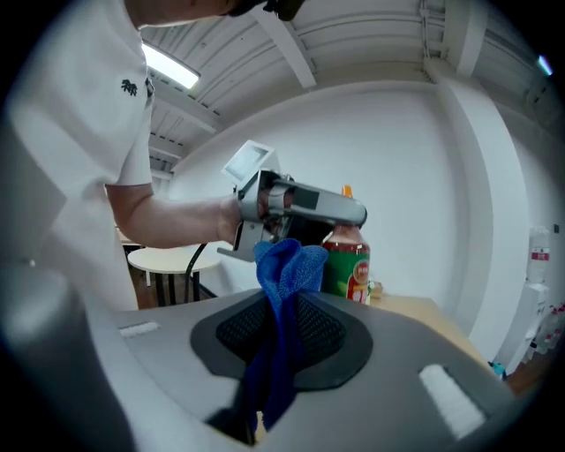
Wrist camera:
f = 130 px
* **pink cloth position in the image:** Not in frame.
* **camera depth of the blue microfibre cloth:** 0.10m.
